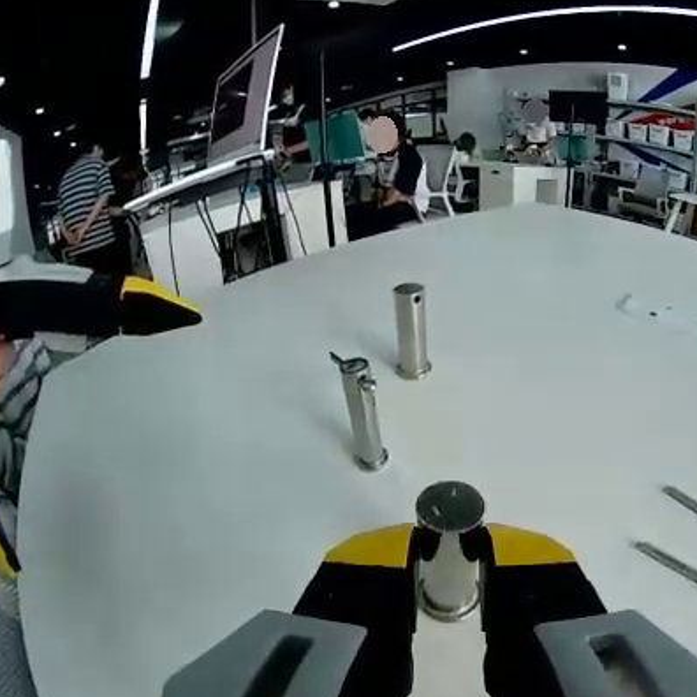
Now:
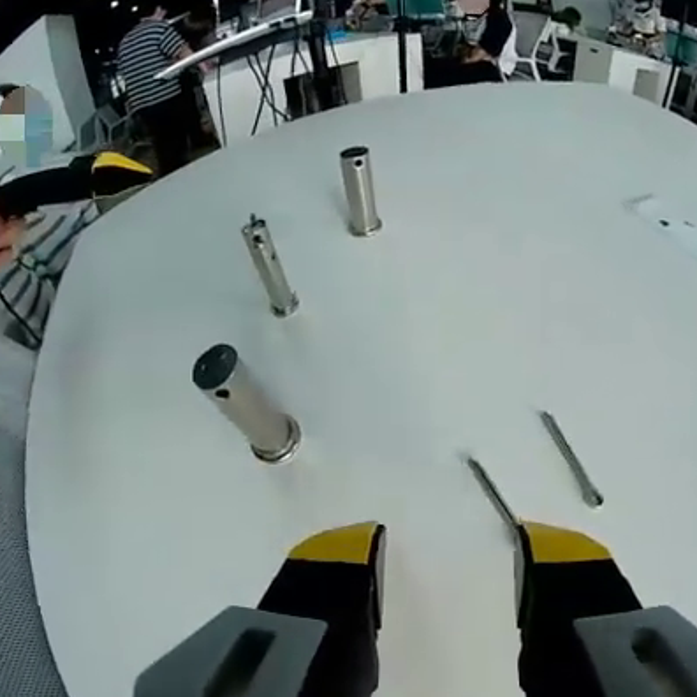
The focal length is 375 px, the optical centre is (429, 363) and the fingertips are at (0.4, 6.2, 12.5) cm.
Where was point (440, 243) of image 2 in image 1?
[496, 374]
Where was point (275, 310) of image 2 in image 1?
[363, 465]
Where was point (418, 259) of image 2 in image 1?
[484, 391]
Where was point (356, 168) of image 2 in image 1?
[413, 305]
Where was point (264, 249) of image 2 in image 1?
[366, 391]
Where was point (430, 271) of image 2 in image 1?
[503, 400]
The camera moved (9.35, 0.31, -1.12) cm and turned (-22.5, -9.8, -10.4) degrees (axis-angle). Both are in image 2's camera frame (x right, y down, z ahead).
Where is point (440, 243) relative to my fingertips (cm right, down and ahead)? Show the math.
Match in image 1: (496, 374)
Lens distortion: small
Corrected for the turn = (496, 374) rotated by (22.5, 9.8, 10.4) degrees = (583, 238)
Shift in x = 583 − 440 = 143 px
Pixels from centre = 583 − 429 = 154 px
Depth = (focal length × move right − pixels from centre × move ahead) ÷ shift = (375 × 9.35 − 154 × (-1.12)) ÷ 143 = (3506.25 − (-172.48)) ÷ 143 = 3678.73 ÷ 143 = 25.7 cm
Right of the camera ≈ 0.8 cm
Down from the camera ≈ -8.5 cm
Offset = (right, down, depth) − fingertips = (0.8, -8.5, 25.7) − (0.4, 6.2, 12.5) = (0.4, -14.7, 13.2) cm
Would the fingertips close on that exact spot? no
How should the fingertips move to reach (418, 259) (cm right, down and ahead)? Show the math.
Match in image 1: (484, 391)
Lens distortion: small
Corrected for the turn = (484, 391) rotated by (22.5, 9.8, 10.4) degrees = (564, 255)
Shift in x = 564 − 418 = 146 px
Pixels from centre = 564 − 429 = 135 px
Depth = (focal length × move right − pixels from centre × move ahead) ÷ shift = (375 × 9.35 − 135 × (-1.12)) ÷ 146 = (3506.25 − (-151.2)) ÷ 146 = 3657.45 ÷ 146 = 25.1 cm
Right of the camera ≈ -0.8 cm
Down from the camera ≈ -7.2 cm
Offset = (right, down, depth) − fingertips = (-0.8, -7.2, 25.1) − (0.4, 6.2, 12.5) = (-1.2, -13.4, 12.6) cm
Would the fingertips close on that exact spot? no
